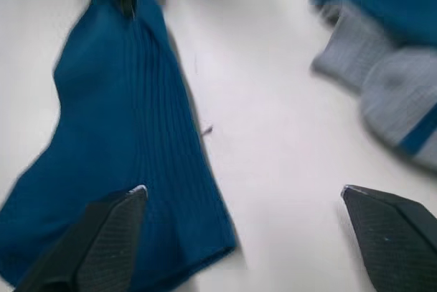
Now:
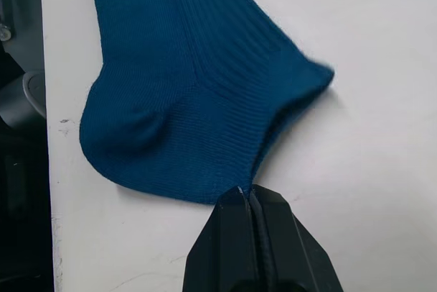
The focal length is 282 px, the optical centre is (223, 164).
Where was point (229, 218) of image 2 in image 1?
on the gripper
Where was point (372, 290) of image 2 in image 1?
out of view
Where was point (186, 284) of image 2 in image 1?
on the gripper
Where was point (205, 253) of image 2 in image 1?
on the gripper
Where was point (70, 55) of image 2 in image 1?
out of view
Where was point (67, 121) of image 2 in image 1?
out of view
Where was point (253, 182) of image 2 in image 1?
out of view
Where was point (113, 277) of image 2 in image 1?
out of view
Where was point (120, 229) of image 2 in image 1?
out of view
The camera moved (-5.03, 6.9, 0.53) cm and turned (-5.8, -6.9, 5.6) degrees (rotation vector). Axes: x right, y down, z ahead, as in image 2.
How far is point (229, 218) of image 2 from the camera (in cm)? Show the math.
Same point in image 1: it moves with the camera, so can't triangulate
Depth by eye ≈ 7.1 cm
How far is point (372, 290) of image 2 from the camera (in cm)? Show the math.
Same point in image 1: out of view, so can't triangulate
Depth by eye ≈ 8.7 cm
